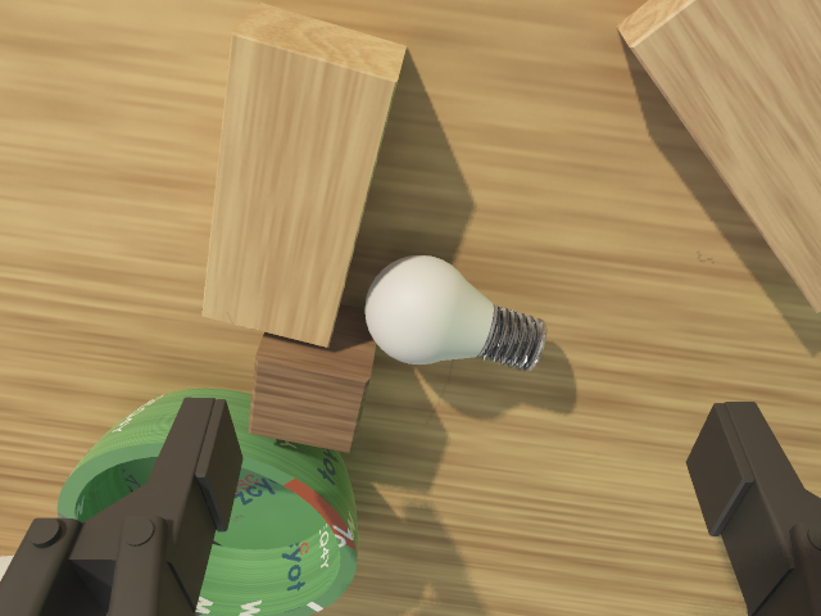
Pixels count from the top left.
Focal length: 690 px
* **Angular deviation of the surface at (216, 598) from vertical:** 6 deg
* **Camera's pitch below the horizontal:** 53 deg
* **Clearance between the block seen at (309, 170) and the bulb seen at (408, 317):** 0.6 centimetres
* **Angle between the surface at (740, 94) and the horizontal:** 0 deg
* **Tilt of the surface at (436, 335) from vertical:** 67 deg
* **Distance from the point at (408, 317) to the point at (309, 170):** 3.9 centimetres
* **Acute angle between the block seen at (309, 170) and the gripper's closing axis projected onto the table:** 75 deg
